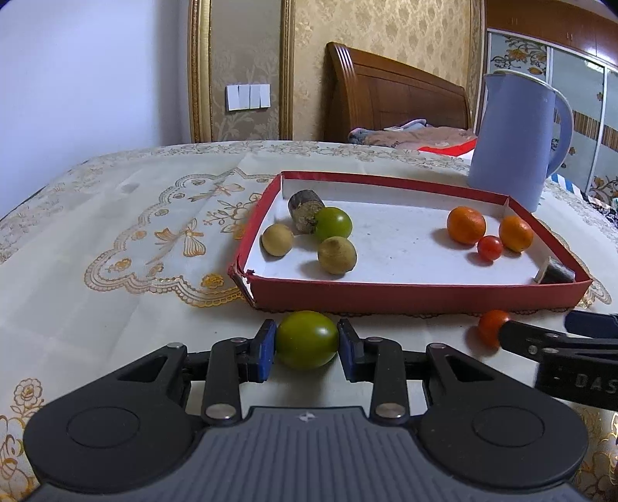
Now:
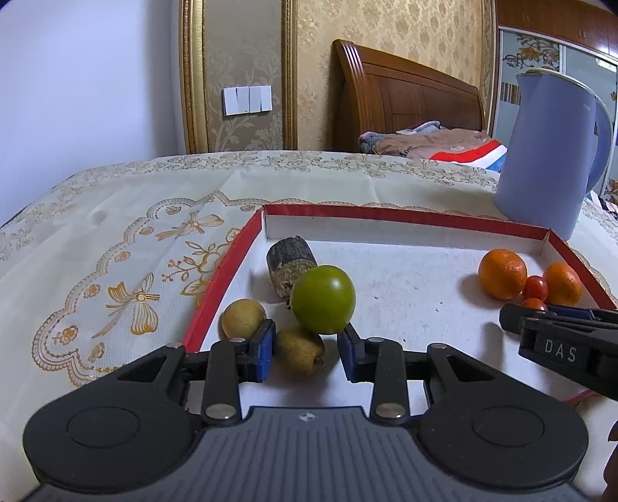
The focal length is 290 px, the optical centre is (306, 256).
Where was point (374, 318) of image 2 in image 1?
[367, 245]
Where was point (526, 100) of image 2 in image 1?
[491, 97]
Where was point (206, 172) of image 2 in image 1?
[220, 155]
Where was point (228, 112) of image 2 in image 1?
[230, 107]
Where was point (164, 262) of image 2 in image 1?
[203, 213]
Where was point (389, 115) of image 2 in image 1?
[377, 113]
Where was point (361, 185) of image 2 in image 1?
[353, 166]
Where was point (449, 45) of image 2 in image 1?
[437, 47]
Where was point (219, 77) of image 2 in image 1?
[223, 74]
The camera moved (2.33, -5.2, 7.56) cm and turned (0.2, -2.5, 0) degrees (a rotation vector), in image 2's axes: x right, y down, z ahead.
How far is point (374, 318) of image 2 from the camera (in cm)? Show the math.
Match in image 1: (367, 245)
Lens distortion: small
With the camera's turn undone = (367, 245) rotated by (-0.2, 2.5, 0) degrees = (380, 246)
Parallax in y = 246 - 318 = -72 px
Pixels from centre = 246 - 256 = -10 px
Depth = (focal length × move down - pixels from centre × move ahead) / parallax = (290 × (-5.2) - (-10) × 7.56) / (-72) = (-1508 - (-75.6)) / (-72) = -1432.4 / (-72) = 19.9 cm
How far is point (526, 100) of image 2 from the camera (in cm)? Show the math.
Match in image 1: (491, 97)
Lens distortion: too large to triangulate
Estimated depth ≈ 26.9 cm
